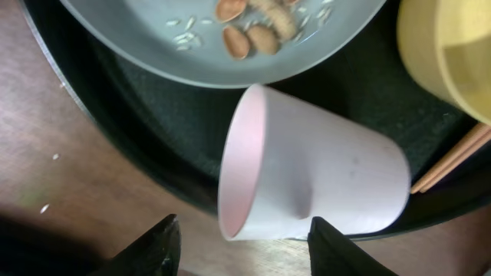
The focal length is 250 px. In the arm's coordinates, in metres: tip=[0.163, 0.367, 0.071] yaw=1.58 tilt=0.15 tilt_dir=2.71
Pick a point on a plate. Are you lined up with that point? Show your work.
Plate: at (126, 22)
Going straight down, the gripper lands at: (242, 222)
Error right in the image ≈ -0.058 m
Error up in the image ≈ 0.081 m
Image right, in the arm's axes = (cos(yaw), sin(yaw)) = (cos(1.58), sin(1.58)) = (-0.009, 1.000)
Image up, in the arm's axes = (-sin(yaw), cos(yaw)) = (-1.000, -0.009)
Move = error right × image right + error up × image up = -0.058 × (-0.009, 1.000) + 0.081 × (-1.000, -0.009) = (-0.080, -0.059) m
Target = tip + move = (0.163, 0.367) + (-0.080, -0.059) = (0.083, 0.308) m
Length of the move = √((-0.080)² + (-0.059)²) = 0.099 m
Lined up (within 0.02 m)? 0.099 ≥ 0.02, so no
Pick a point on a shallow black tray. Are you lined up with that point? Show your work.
Shallow black tray: at (149, 110)
Going straight down, the gripper lands at: (242, 222)
Error right in the image ≈ -0.055 m
Error up in the image ≈ 0.031 m
Image right, in the arm's axes = (cos(yaw), sin(yaw)) = (cos(1.58), sin(1.58)) = (-0.009, 1.000)
Image up, in the arm's axes = (-sin(yaw), cos(yaw)) = (-1.000, -0.009)
Move = error right × image right + error up × image up = -0.055 × (-0.009, 1.000) + 0.031 × (-1.000, -0.009) = (-0.031, -0.055) m
Target = tip + move = (0.163, 0.367) + (-0.031, -0.055) = (0.132, 0.312) m
Length of the move = √((-0.031)² + (-0.055)²) = 0.063 m
Lined up (within 0.02 m)? 0.063 ≥ 0.02, so no
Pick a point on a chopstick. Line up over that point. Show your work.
Chopstick: at (476, 138)
Going straight down, the gripper lands at: (242, 222)
Error right in the image ≈ 0.161 m
Error up in the image ≈ 0.013 m
Image right, in the arm's axes = (cos(yaw), sin(yaw)) = (cos(1.58), sin(1.58)) = (-0.009, 1.000)
Image up, in the arm's axes = (-sin(yaw), cos(yaw)) = (-1.000, -0.009)
Move = error right × image right + error up × image up = 0.161 × (-0.009, 1.000) + 0.013 × (-1.000, -0.009) = (-0.014, 0.161) m
Target = tip + move = (0.163, 0.367) + (-0.014, 0.161) = (0.149, 0.528) m
Length of the move = √((-0.014)² + 0.161²) = 0.162 m
Lined up already (within 0.02 m)? 0.162 ≥ 0.02, so no
